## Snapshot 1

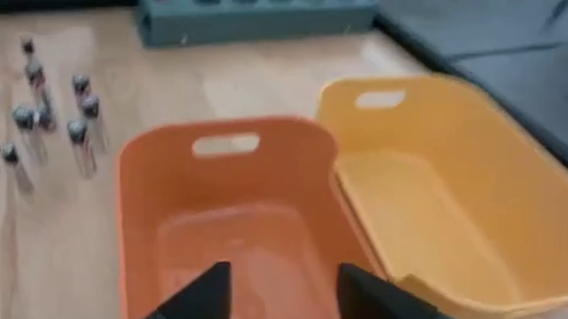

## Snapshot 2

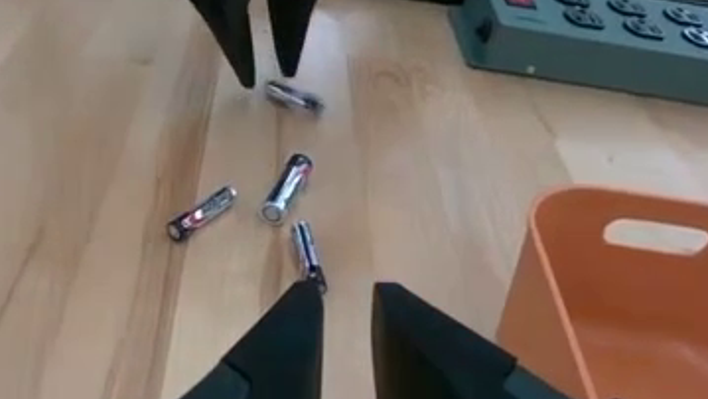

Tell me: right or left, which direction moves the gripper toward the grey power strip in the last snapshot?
right
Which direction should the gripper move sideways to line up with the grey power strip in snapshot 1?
left
